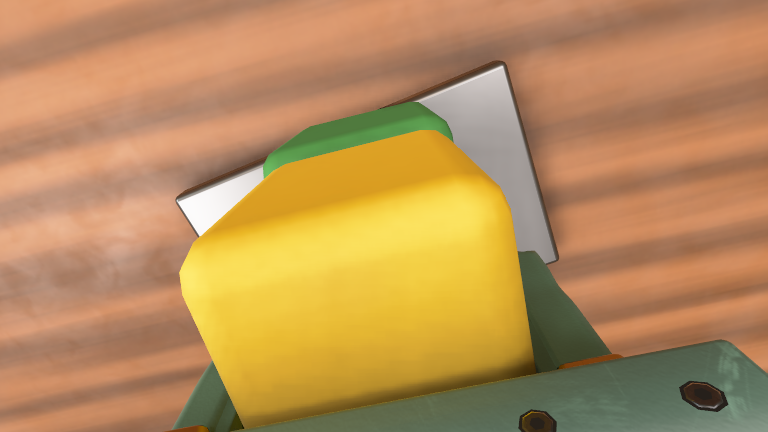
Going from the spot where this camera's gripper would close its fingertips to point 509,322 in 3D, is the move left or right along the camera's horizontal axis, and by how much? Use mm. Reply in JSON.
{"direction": "right", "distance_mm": 18}

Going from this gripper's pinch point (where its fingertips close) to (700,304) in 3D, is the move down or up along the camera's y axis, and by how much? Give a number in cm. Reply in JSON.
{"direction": "down", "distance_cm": 5.0}

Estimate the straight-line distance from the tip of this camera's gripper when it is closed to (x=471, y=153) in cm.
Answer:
12.4

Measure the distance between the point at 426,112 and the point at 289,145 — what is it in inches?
1.78

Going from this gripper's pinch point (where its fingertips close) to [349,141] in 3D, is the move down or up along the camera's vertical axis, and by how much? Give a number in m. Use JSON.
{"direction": "up", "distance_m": 0.040}

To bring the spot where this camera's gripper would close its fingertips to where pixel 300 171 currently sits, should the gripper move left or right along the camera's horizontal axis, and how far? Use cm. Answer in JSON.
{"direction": "left", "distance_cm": 2.1}

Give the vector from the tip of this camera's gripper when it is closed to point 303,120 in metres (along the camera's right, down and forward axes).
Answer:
(-0.052, -0.078, 0.107)

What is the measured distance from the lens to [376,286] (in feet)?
0.198

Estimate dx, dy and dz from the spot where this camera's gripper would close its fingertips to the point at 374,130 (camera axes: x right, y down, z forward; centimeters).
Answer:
(-0.4, -4.3, -2.8)

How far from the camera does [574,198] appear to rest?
0.280 m

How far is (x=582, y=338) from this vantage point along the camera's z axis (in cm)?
8.1

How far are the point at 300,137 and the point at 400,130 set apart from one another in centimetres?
4.3

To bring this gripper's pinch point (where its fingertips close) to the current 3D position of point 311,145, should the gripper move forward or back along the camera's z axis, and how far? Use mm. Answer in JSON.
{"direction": "back", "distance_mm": 26}

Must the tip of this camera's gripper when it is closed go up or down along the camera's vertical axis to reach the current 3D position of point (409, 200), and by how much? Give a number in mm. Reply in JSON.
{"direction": "up", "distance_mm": 20}

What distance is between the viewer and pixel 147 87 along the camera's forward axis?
250 mm

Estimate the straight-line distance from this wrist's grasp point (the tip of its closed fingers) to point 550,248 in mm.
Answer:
165

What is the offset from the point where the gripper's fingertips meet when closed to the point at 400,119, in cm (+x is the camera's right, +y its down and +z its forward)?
(0.4, -4.7, -2.5)

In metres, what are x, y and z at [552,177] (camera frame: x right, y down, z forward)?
(0.113, -0.026, 0.274)

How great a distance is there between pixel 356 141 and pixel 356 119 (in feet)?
0.137

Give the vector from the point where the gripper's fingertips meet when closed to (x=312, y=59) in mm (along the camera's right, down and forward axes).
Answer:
(-44, -111, 93)
